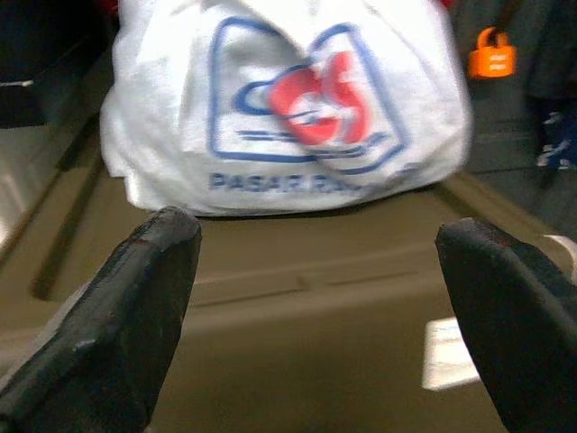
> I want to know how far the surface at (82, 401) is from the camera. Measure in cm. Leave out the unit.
5.4
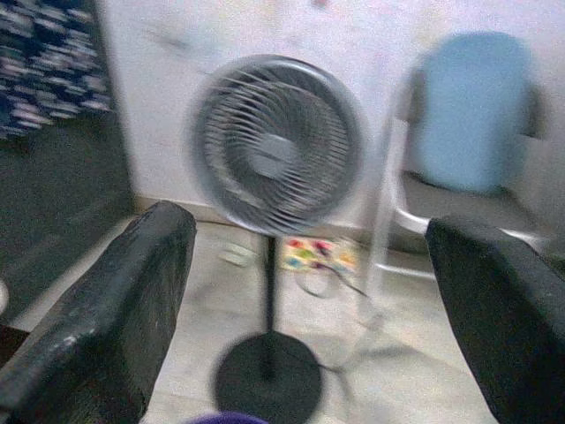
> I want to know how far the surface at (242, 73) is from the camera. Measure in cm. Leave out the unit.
48.4
